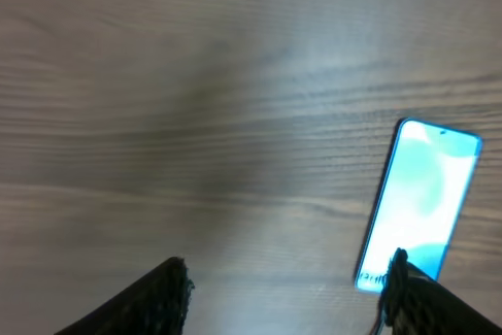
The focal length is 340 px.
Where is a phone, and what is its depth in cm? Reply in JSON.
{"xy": [435, 151], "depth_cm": 28.1}
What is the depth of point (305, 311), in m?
0.306
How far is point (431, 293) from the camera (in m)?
0.074
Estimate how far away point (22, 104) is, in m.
0.250
